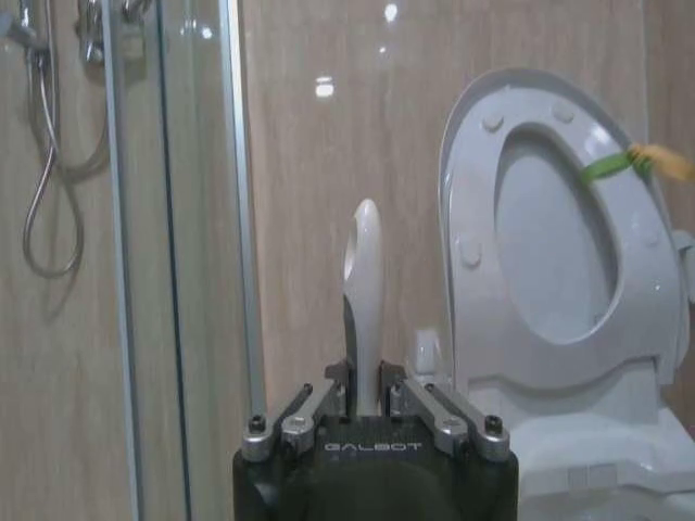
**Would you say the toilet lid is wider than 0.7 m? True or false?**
False.

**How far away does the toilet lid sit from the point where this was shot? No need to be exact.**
Looks like 0.66 m.

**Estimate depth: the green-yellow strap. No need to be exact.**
I'd say 0.62 m.

